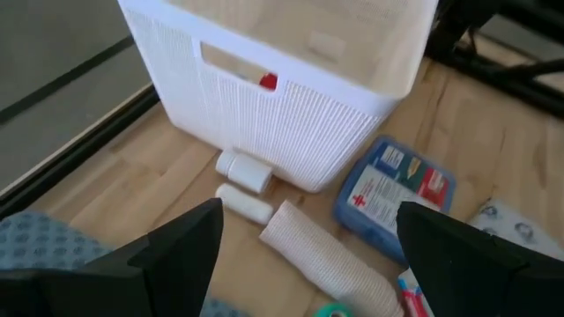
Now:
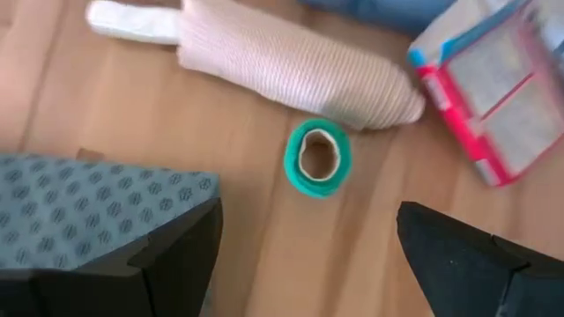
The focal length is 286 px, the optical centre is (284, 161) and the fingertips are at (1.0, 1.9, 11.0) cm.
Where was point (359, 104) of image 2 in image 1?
[365, 303]
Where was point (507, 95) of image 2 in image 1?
out of view
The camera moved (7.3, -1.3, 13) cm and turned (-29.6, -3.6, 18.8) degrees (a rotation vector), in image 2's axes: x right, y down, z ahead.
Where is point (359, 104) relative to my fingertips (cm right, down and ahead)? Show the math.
Same point in image 1: (365, 303)
Lens distortion: small
Without the rotation = (365, 303) rotated by (29.6, 3.6, -18.8) degrees = (393, 115)
Parallax in x = 393 - 359 = 34 px
Pixels from centre = 393 - 284 = 109 px
Depth = (focal length * move right - pixels from centre * move ahead) / parallax = (286 * 7.3 - 109 * 13) / 34 = (2087.8 - 1417) / 34 = 670.8 / 34 = 19.7 cm
Right of the camera = (x - centre x) * depth / focal length = (359 - 284) * 19.7 / 286 = 5.2 cm
Down from the camera = (y - centre y) * depth / focal length = (104 - 161) * 19.7 / 286 = -3.9 cm
From the fingertips = (right, down, depth) - fingertips = (5.2, -3.9, 19.7) - (1.0, 1.9, 11.0) = (4.2, -5.8, 8.7) cm
Is that point where the fingertips would close? no
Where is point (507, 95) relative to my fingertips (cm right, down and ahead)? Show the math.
Same point in image 1: out of view, so can't triangulate
Depth by eye ~ 20.4 cm
Right of the camera ~ 16.1 cm
Down from the camera ~ -4.8 cm
From the fingertips = (right, down, depth) - fingertips = (16.1, -4.8, 20.4) - (1.0, 1.9, 11.0) = (15.1, -6.7, 9.4) cm
Is that point where the fingertips would close? no
